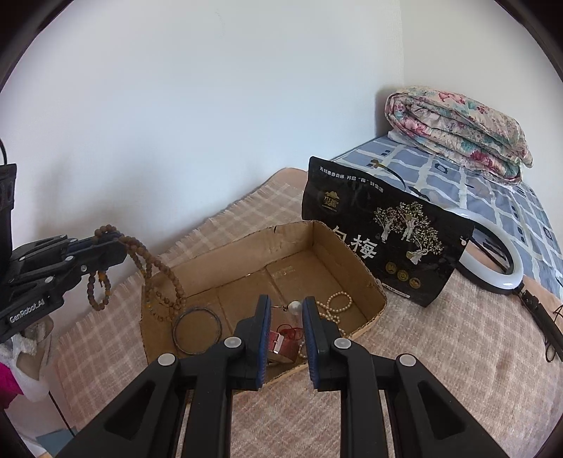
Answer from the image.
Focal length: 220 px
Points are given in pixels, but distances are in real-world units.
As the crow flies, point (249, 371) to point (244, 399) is 18cm.
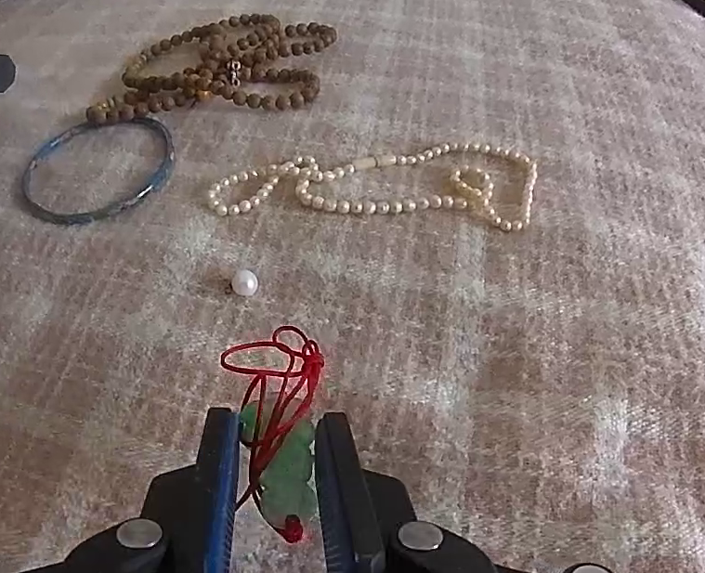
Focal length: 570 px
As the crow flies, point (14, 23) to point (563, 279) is 41cm.
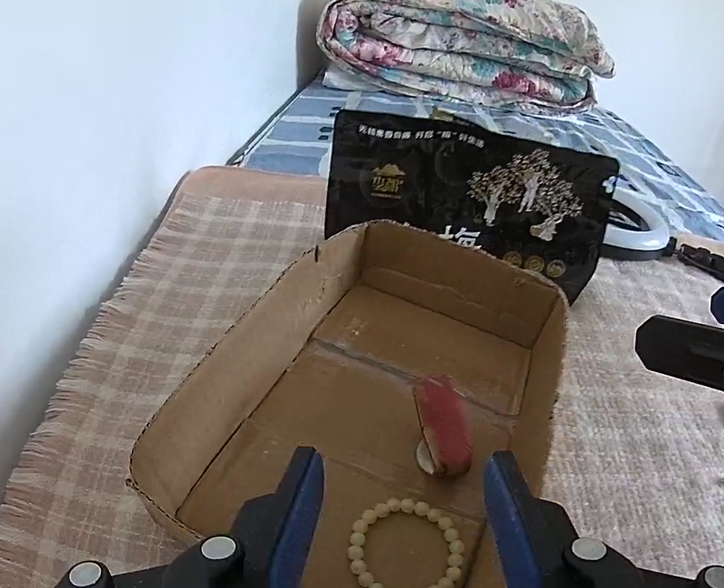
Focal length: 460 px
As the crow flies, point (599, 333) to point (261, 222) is 35cm.
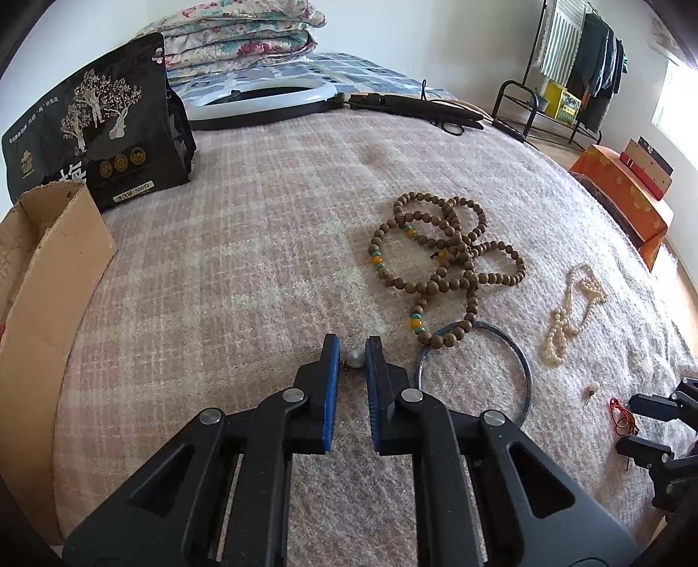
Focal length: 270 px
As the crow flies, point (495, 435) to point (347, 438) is 6cm.
